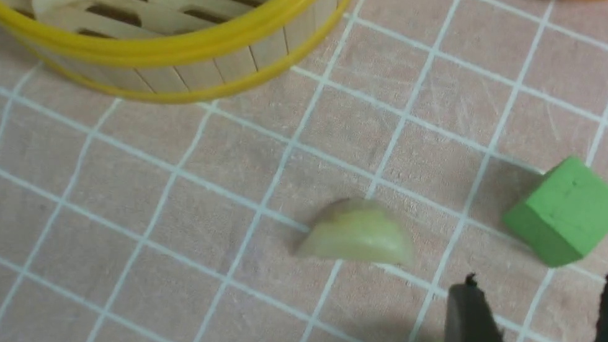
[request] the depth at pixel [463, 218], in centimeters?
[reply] Approximately 28.8 cm.
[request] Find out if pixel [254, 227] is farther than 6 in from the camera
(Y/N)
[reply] Y
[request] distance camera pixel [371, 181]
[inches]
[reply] Estimated at 11.6 in.
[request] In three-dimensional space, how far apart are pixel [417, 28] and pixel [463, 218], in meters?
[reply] Roughly 0.109 m in a straight line.
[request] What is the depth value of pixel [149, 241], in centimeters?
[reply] About 29.5 cm from the camera.
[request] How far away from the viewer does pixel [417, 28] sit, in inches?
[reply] It's roughly 12.4 in from the lens.
